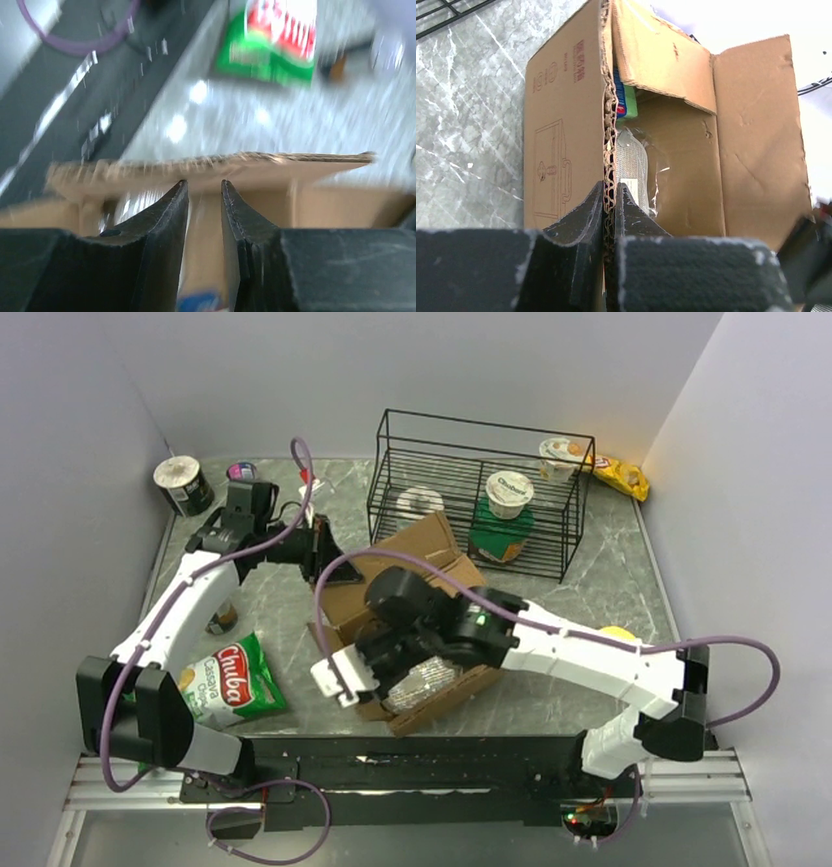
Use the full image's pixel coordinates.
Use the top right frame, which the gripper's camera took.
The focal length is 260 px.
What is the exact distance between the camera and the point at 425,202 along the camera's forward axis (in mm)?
282

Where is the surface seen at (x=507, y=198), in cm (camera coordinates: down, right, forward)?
(5.4, -15.3, 33.7)

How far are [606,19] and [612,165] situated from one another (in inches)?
4.28

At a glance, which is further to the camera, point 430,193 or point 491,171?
point 491,171

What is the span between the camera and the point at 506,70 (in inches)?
14.79

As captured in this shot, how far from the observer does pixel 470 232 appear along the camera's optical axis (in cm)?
3.4

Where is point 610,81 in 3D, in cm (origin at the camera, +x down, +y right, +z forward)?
(-4.9, -0.8, 16.3)

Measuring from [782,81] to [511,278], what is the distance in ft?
1.102

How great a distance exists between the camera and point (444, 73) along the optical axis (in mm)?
323

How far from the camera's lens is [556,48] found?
0.238m

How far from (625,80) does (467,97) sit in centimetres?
23.6

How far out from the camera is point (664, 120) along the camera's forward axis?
0.394 meters

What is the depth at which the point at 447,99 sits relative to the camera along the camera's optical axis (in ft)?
1.046

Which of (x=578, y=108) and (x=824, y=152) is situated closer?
(x=578, y=108)

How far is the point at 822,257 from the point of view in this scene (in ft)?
0.598

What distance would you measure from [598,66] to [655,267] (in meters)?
0.161

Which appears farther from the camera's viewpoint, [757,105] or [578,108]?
[757,105]
